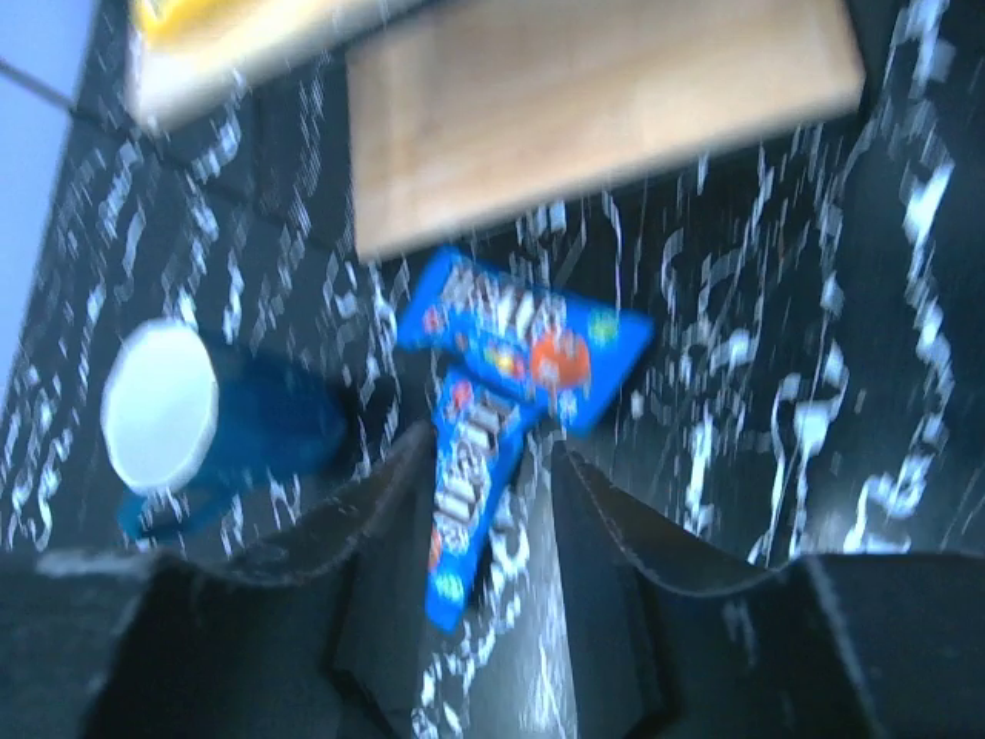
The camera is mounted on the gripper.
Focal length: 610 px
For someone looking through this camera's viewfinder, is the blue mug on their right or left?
Left.
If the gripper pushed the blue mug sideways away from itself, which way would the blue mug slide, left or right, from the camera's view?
Left.
